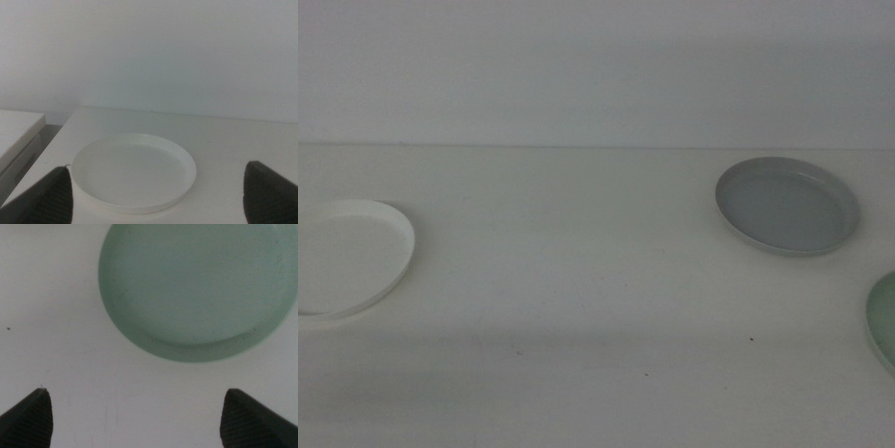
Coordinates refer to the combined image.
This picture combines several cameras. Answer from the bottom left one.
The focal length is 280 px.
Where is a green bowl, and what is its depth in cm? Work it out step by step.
Pixel: (202, 289)
Edges: (100, 293), (297, 293)
Size in pixels = 297 - 100 = 197 px
Real size: about 18.1 cm
Depth = focal length * real size / size in pixels = 280 * 18.1 / 197 = 25.7 cm
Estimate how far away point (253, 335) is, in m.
0.26
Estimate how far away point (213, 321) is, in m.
0.27
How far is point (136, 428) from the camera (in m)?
0.27
